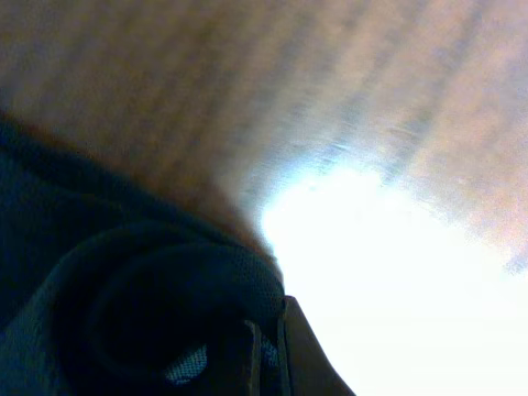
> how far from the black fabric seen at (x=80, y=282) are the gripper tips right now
4.7cm
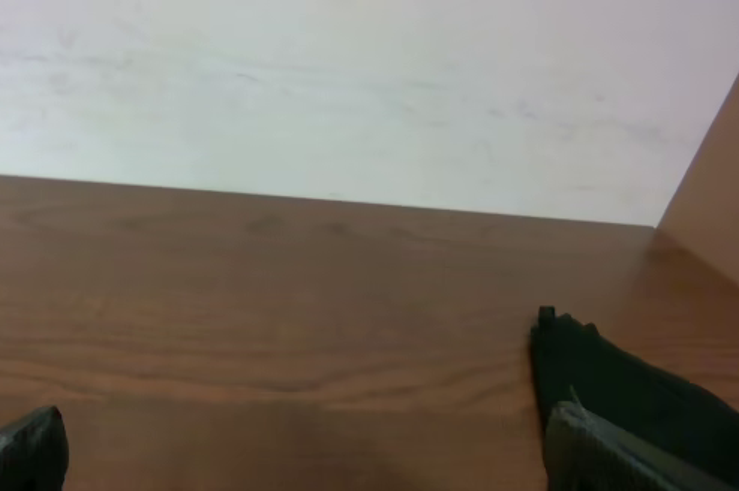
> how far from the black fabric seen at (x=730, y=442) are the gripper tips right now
38.9cm
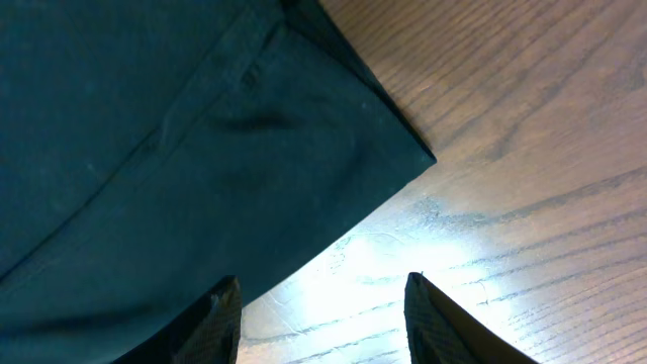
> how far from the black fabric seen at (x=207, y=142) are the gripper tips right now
15.9cm
